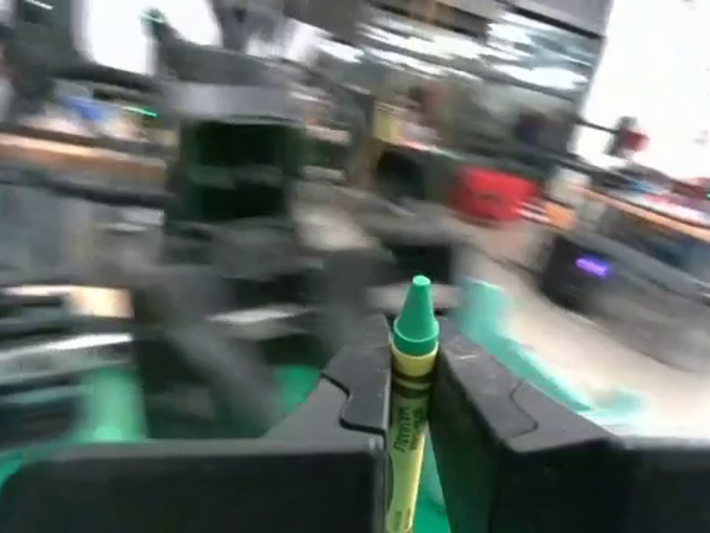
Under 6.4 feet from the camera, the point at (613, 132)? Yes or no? No
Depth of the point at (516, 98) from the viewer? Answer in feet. The camera is 13.8 feet from the point at (516, 98).
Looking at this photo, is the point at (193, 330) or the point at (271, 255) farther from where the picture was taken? The farther one is the point at (271, 255).
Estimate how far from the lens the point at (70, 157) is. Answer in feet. 4.6 feet, roughly.
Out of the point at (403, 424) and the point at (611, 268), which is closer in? Closer: the point at (403, 424)
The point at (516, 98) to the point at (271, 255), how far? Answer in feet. That's roughly 14.9 feet.
